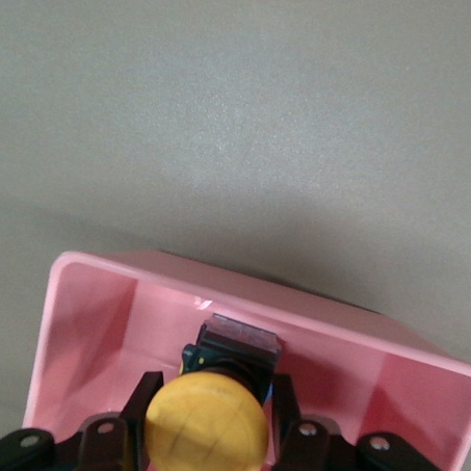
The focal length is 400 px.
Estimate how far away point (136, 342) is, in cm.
20.3
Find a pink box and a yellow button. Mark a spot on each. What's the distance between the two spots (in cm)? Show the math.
Pink box: at (122, 316), depth ≈ 19.2 cm
Yellow button: at (205, 430), depth ≈ 12.0 cm
Difference across the image ≈ 5.2 cm
Depth difference = 19.2 - 12.0 = 7.2 cm
Distance = sqrt(difference across the image^2 + depth difference^2) = sqrt(5.2^2 + 7.2^2) = 8.9 cm
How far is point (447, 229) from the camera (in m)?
0.19
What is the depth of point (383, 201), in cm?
18.8
